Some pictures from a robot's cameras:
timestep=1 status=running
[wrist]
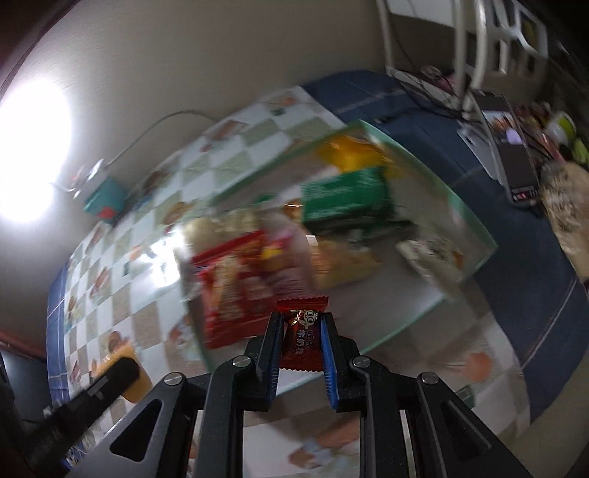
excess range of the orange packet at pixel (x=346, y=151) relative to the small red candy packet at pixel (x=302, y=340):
9.6 cm
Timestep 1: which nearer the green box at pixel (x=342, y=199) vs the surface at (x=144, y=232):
the green box at pixel (x=342, y=199)
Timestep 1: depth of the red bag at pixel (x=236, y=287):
15.9 cm
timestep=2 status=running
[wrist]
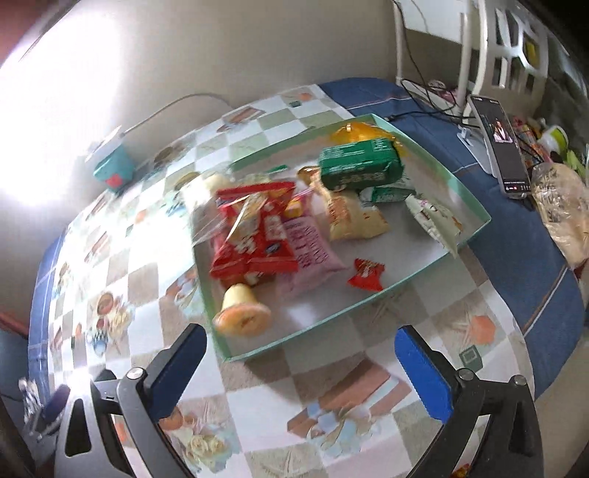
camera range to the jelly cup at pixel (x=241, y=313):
16.9 cm
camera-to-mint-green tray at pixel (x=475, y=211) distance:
19.0 cm
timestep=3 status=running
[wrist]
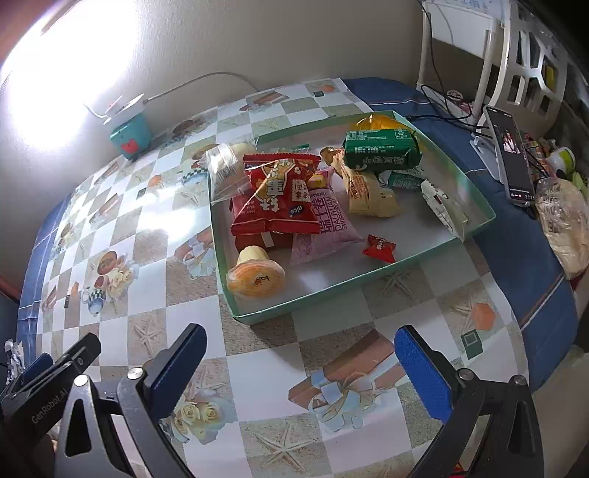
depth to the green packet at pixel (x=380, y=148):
17.9 cm
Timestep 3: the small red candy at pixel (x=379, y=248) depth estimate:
18.6 cm
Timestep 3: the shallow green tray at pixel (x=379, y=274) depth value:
18.1 cm
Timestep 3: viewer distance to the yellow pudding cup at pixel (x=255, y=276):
17.8 cm
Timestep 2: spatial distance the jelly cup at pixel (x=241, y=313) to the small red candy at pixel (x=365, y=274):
10.4 cm
